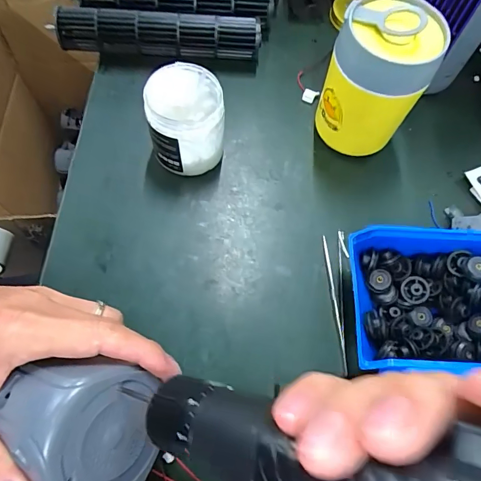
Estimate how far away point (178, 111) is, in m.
0.36
